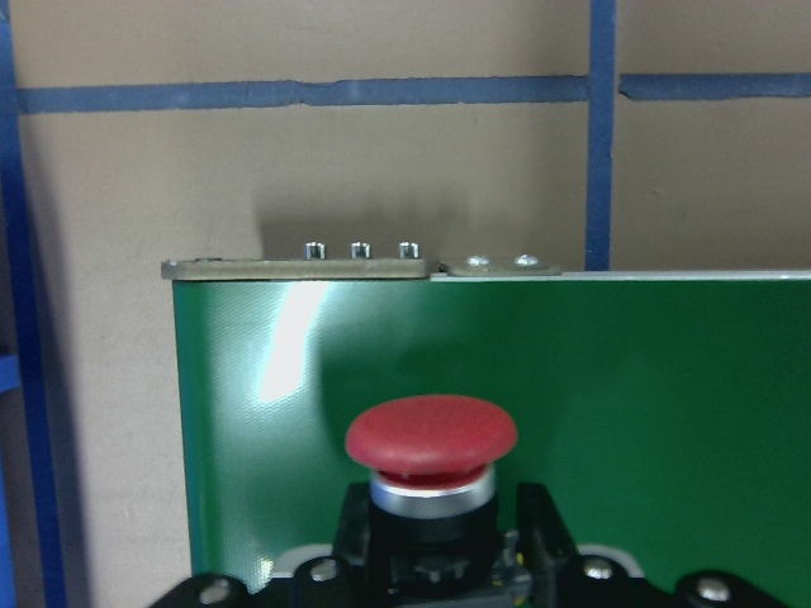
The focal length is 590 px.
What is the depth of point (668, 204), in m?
0.24
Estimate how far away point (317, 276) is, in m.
0.17
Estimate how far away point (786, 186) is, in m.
0.24
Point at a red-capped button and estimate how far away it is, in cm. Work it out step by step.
Pixel: (426, 436)
Opposite edges: (347, 437), (516, 437)
Size in pixels = 516 - 347 = 169 px
Actual size: about 4.4 cm
Distance from the camera = focal length * actual size / size in pixels = 590 * 4.4 / 169 = 15.4 cm
